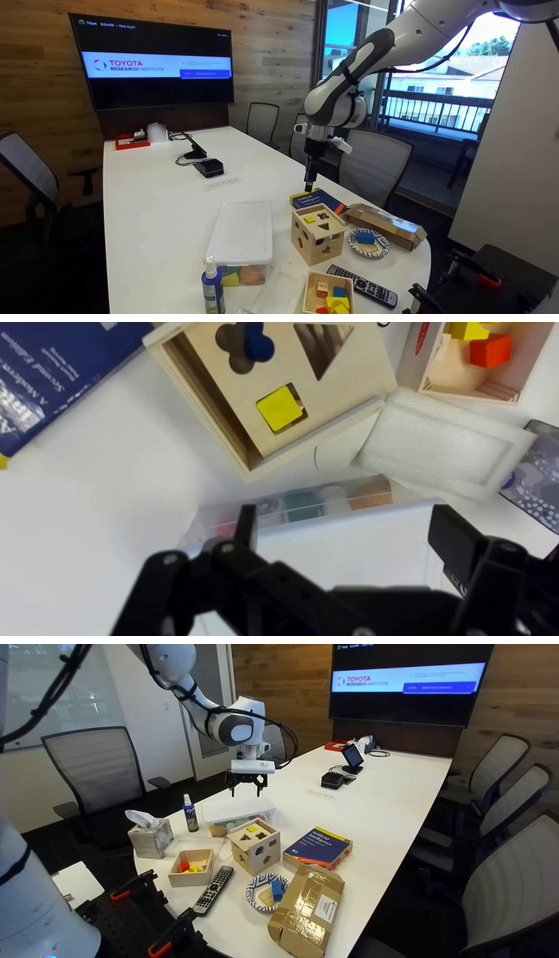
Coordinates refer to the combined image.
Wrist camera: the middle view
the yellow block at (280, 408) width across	3.1 cm.
